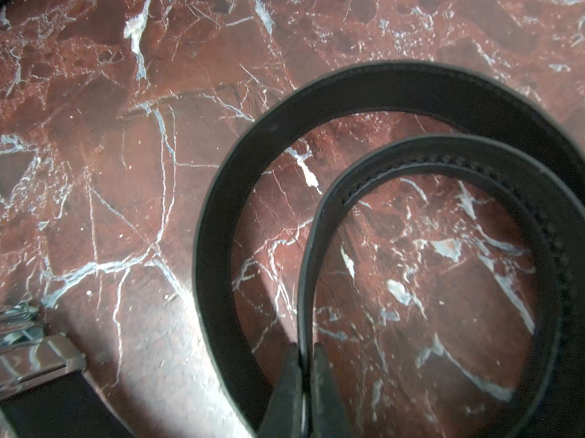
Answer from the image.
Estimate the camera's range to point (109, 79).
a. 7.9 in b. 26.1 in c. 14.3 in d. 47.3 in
a
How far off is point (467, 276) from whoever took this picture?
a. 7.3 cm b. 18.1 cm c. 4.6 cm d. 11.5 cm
d
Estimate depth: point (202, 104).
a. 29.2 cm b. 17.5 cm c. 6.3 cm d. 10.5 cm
b
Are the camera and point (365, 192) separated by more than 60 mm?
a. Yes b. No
a
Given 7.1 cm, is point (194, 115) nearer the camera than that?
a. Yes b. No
b
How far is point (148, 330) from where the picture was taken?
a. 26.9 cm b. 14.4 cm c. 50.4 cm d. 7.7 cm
b
